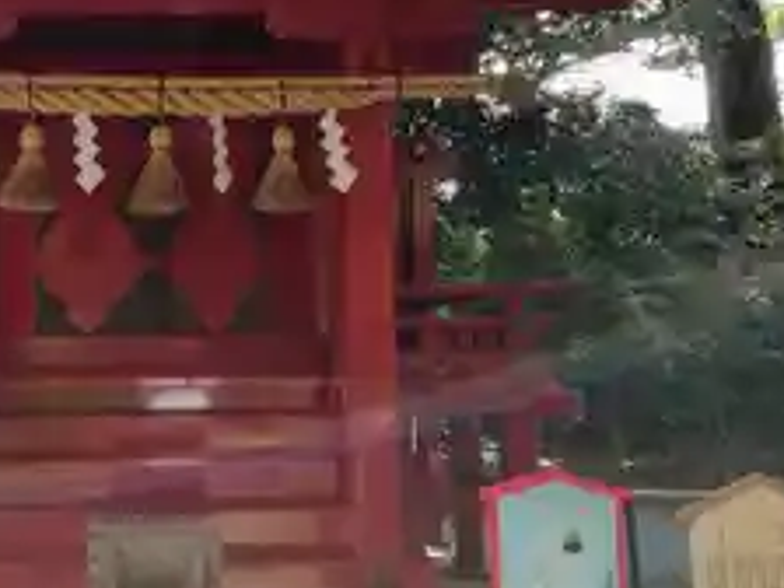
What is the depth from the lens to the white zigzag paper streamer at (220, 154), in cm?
687.1
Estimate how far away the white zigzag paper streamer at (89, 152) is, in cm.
679.9
